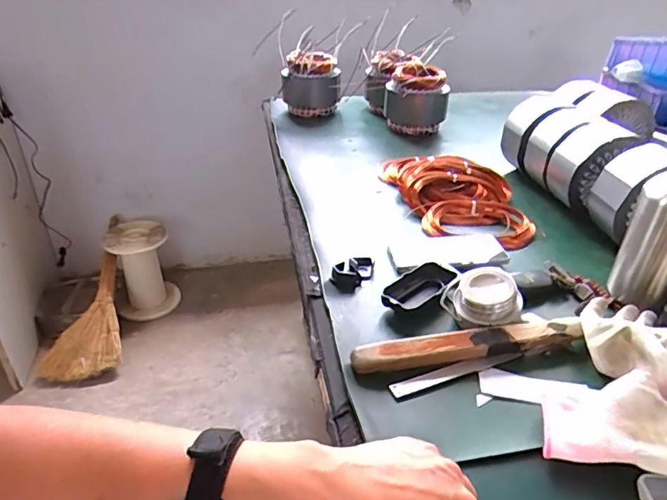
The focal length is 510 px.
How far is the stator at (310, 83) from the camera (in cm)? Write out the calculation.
Opposite edges: (310, 51), (310, 117)
Physical size ≈ 17.3 cm
Size in pixels = 117 − 51 = 66 px
Distance from the camera = focal length × physical size ÷ size in pixels = 510 × 17.3 ÷ 66 = 133.7 cm
